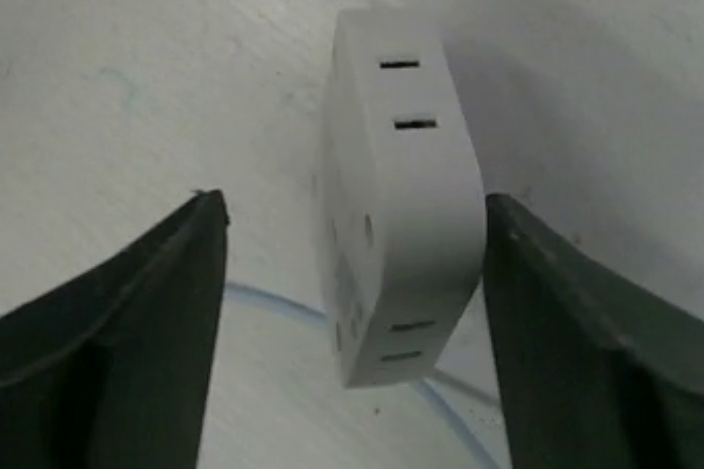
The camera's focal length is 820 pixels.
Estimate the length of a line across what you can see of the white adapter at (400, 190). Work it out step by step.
True size ≈ 6.9 cm
Endpoints: (389, 10), (412, 379)
Size in the image = √((412 − 389)² + (379 − 10)²) = 370 px
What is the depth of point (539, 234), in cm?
11.9
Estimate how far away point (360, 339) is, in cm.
13.9
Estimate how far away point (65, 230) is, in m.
0.227
